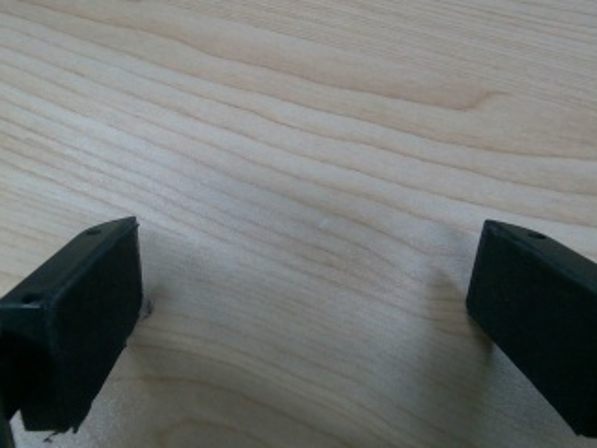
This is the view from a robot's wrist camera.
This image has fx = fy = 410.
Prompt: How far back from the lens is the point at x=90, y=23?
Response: The depth is 14.5 cm.

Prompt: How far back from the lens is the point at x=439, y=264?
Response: The depth is 11.1 cm.

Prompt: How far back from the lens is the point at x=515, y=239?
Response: The depth is 8.0 cm.

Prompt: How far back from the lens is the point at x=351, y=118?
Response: The depth is 13.1 cm.

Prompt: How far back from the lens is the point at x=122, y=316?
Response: The depth is 7.8 cm.

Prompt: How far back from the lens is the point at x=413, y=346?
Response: The depth is 10.0 cm.

